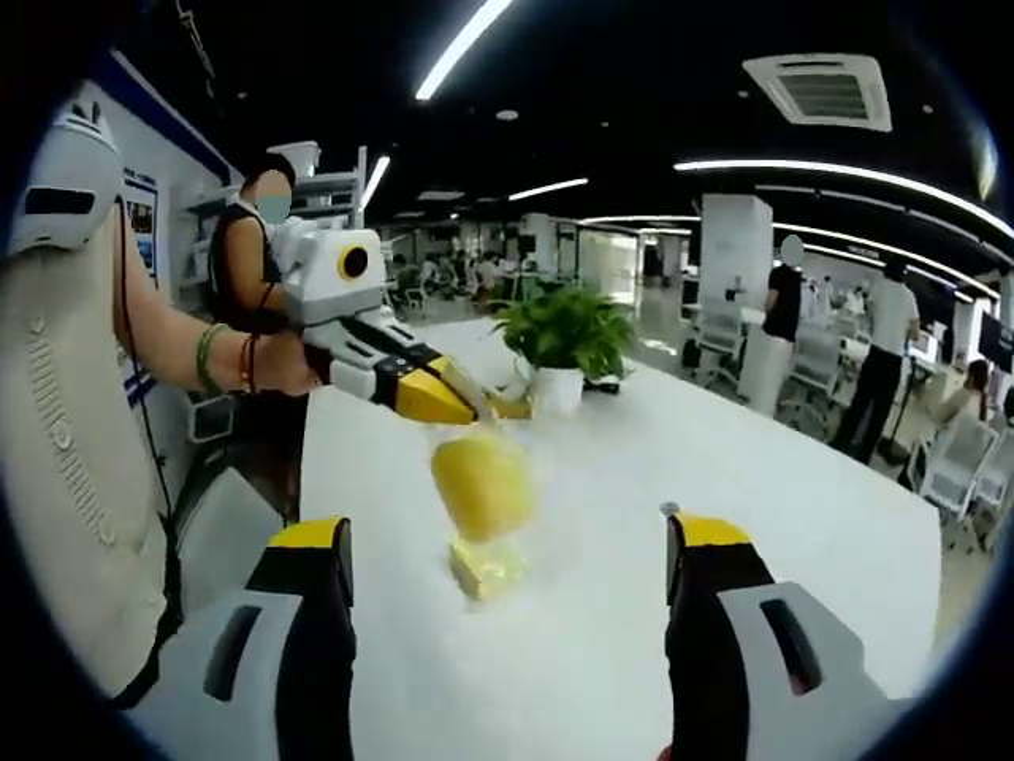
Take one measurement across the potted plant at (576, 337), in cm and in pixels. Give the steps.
True size ≈ 28.1 cm
Edges: (530, 363), (626, 310)
Size in pixels = √((626 - 530)² + (363 - 310)²) = 110 px
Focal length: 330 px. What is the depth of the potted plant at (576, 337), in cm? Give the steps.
Depth = focal length · true size / size in pixels = 330 · 28.1 / 110 = 84.3 cm
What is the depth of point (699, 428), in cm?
77.6
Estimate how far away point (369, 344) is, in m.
0.226
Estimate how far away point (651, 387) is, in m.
1.045
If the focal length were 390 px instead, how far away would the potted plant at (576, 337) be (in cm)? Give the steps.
Depth = focal length · true size / size in pixels = 390 · 28.1 / 110 = 99.6 cm
